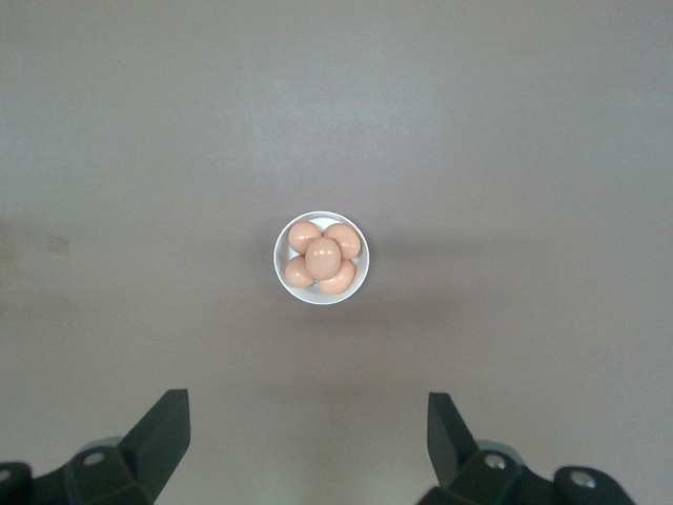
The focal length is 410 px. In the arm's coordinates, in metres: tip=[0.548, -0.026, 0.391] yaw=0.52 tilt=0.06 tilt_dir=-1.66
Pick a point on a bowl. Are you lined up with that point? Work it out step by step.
Bowl: at (289, 284)
Going straight down, the gripper lands at: (336, 260)
Error right in the image ≈ -0.060 m
Error up in the image ≈ -0.036 m
Image right, in the arm's axes = (cos(yaw), sin(yaw)) = (cos(0.52), sin(0.52)) = (0.868, 0.497)
Image up, in the arm's axes = (-sin(yaw), cos(yaw)) = (-0.497, 0.868)
Move = error right · image right + error up · image up = -0.060 · (0.868, 0.497) + (-0.036) · (-0.497, 0.868) = (-0.034, -0.061) m
New position = tip + move = (0.548, -0.026) + (-0.034, -0.061) = (0.514, -0.087) m
Distance to move = √((-0.034)² + (-0.061)²) = 0.070 m
Lined up (within 0.02 m)? 0.070 ≥ 0.02, so no
